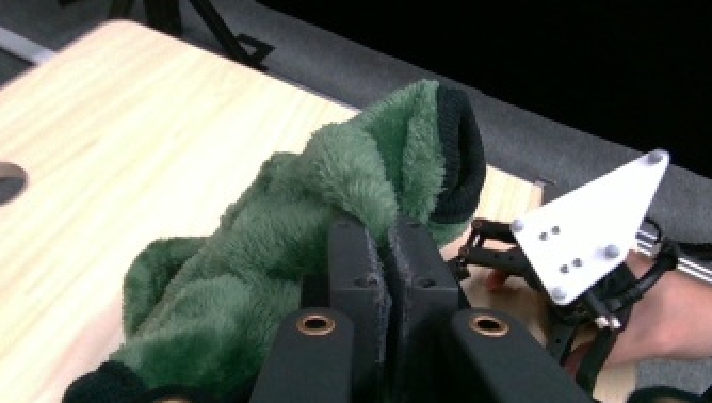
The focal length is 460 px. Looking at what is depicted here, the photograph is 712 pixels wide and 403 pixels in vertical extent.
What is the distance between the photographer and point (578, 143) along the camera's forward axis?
1.58 m

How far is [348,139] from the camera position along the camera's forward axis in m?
0.13

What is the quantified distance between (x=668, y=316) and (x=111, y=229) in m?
0.40

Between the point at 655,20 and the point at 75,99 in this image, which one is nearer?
the point at 75,99

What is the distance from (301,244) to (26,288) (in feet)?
0.96

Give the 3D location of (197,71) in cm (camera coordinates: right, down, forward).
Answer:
(-16.9, -13.8, 49.0)

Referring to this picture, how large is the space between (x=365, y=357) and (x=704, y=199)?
1.80 meters

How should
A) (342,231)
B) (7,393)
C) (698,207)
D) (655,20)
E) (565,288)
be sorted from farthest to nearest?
1. (698,207)
2. (655,20)
3. (7,393)
4. (565,288)
5. (342,231)

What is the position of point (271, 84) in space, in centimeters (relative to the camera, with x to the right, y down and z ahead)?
(-9.0, -12.5, 49.6)

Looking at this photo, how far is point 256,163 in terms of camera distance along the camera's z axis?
42.4 cm

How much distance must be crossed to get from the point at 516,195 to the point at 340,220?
1.255 ft

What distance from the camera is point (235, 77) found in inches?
19.42

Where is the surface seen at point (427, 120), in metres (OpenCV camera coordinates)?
(0.020, -0.023, 0.133)

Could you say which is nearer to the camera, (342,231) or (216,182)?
(342,231)

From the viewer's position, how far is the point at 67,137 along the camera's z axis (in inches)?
15.85

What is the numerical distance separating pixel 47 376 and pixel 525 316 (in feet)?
1.12

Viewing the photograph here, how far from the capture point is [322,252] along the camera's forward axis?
0.12 metres

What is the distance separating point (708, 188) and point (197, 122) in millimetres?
1688

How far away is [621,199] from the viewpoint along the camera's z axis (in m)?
0.24

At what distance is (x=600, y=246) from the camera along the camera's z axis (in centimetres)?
23.8

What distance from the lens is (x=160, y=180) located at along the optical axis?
39.1 cm

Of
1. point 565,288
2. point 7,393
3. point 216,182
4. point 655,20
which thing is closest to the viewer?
point 565,288

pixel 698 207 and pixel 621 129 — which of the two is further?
pixel 698 207
